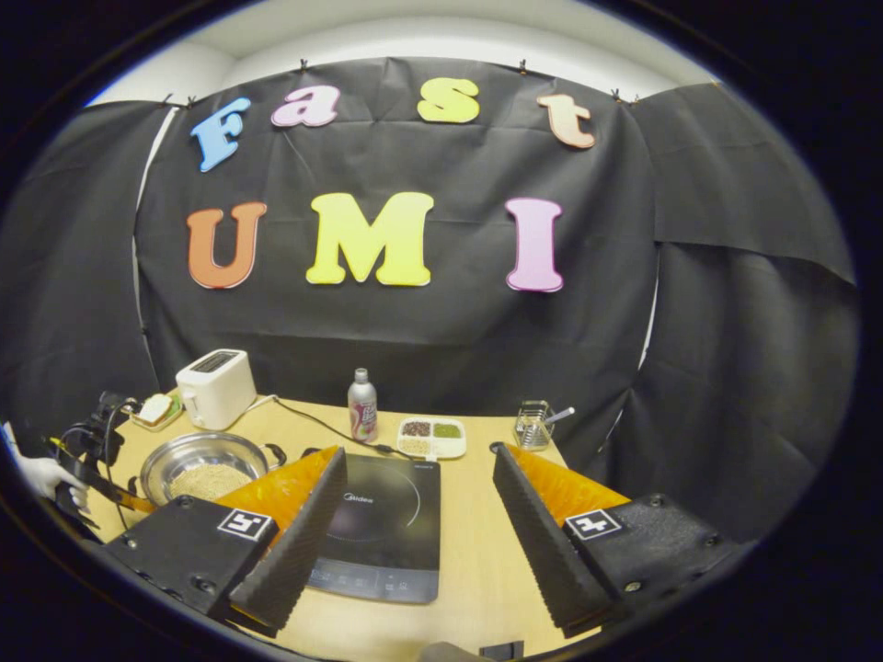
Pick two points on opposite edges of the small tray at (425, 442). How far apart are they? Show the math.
Physical size ≈ 16.2 cm
Opposite edges: (396, 438), (465, 438)
Size in pixels = 465 − 396 = 69 px
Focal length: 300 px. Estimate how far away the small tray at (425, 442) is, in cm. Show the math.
Distance = focal length × physical size ÷ size in pixels = 300 × 16.2 ÷ 69 = 70.4 cm
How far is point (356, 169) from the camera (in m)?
0.72
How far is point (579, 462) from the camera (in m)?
0.90
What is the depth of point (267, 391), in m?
0.87
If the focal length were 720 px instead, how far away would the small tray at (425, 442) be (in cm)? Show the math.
Distance = focal length × physical size ÷ size in pixels = 720 × 16.2 ÷ 69 = 169.0 cm
